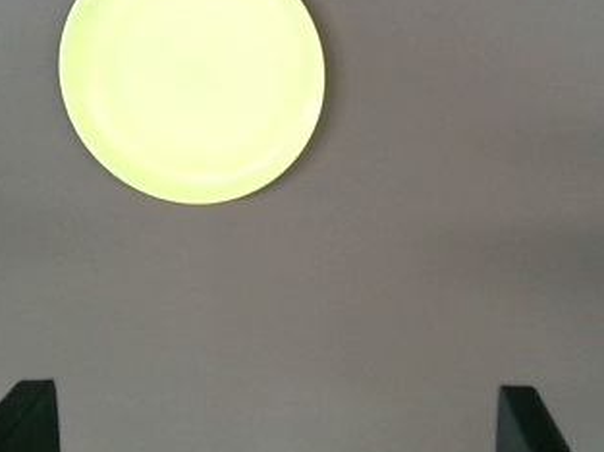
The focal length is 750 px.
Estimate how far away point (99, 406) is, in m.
0.600
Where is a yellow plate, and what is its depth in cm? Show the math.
Pixel: (190, 47)
Opposite edges: (60, 70), (323, 70)
Size in pixels = 323 - 60 = 263 px
Physical size: about 18.4 cm
Distance from the camera = focal length * physical size / size in pixels = 750 * 18.4 / 263 = 52.5 cm
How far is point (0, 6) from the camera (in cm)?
52.9
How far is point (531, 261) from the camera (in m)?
0.556
